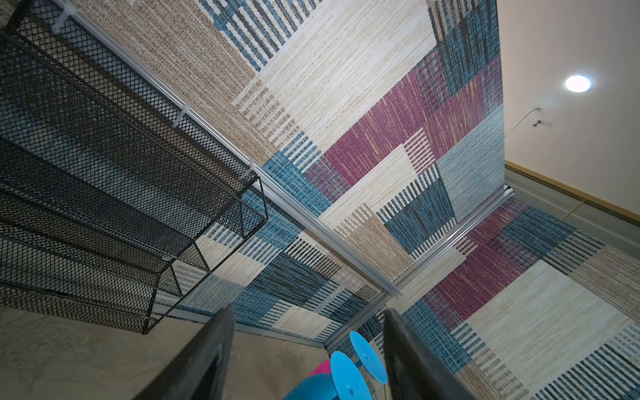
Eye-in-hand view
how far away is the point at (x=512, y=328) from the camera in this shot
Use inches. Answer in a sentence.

Relative to the camera, the point at (x=512, y=328) sits at a depth of 26.9 in.

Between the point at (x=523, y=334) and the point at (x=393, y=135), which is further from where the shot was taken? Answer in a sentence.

Between the point at (x=393, y=135) and the point at (x=523, y=334), the greater distance from the camera belongs to the point at (x=523, y=334).

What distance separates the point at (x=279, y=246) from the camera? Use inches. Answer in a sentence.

Relative to the camera, the point at (x=279, y=246) sits at a depth of 24.0 in.

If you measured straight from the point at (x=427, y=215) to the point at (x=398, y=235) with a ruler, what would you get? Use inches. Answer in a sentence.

The point at (x=427, y=215) and the point at (x=398, y=235) are 4.7 in apart.

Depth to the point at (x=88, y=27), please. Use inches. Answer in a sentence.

The point at (x=88, y=27) has a depth from the camera of 10.2 in.

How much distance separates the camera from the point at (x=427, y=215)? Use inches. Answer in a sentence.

The distance from the camera to the point at (x=427, y=215) is 30.2 in.

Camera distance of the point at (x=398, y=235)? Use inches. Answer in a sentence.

The camera depth at the point at (x=398, y=235) is 30.5 in.

